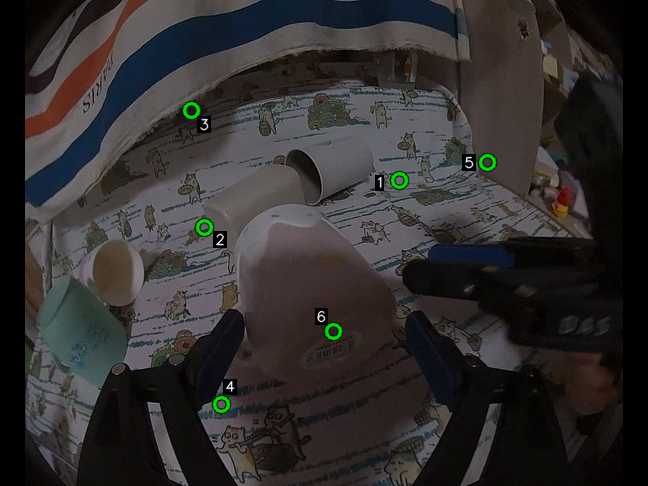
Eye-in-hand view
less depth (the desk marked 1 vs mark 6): mark 6
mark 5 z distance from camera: 355 mm
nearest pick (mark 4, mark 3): mark 4
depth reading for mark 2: 307 mm
